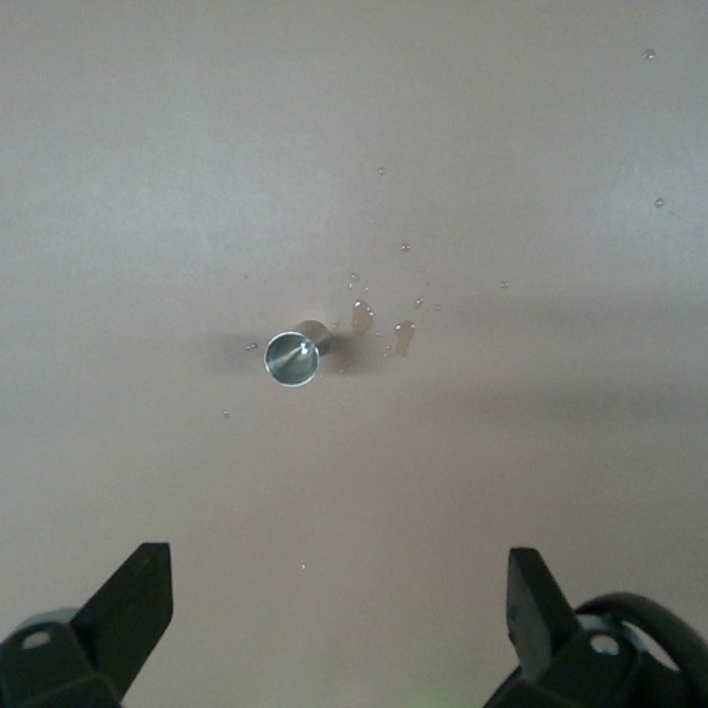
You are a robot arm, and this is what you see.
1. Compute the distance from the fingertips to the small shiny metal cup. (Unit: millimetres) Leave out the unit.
364
